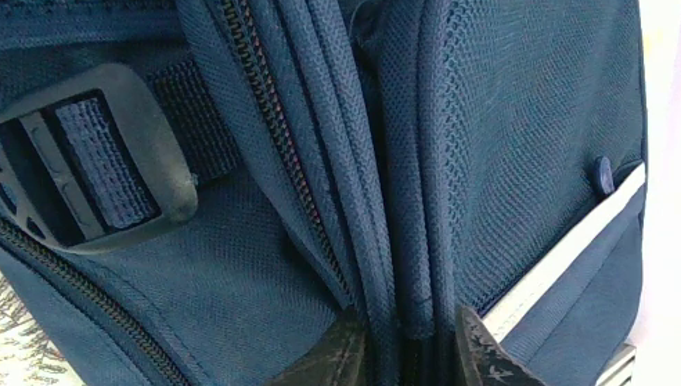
Can you estimate how far the point at <22, 246> is from the point at <238, 118>? Answer in mm. Reply in plain English. -> Around 79 millimetres.
Quick sanity check: the point at <22, 246> more than 80 millimetres out from the camera? True or false? -> True
What depth does the camera see the point at <33, 186> at? Answer in mm. Reply in plain English. -> Its depth is about 148 millimetres.
Depth estimate for the point at <208, 328>, please. Answer in mm. Reply in plain English. -> 170 millimetres, roughly.
So how far away from us is the point at <498, 112> in this picture? Answer in mm. Reply in plain English. -> 182 millimetres, roughly.
Which is nearer in depth, the point at <392, 82> or the point at <623, 68>? Reply in plain English. -> The point at <392, 82> is nearer.
Let me know the depth of the point at <238, 118>. Answer in mm. Reply in plain English. -> It's about 129 millimetres away.
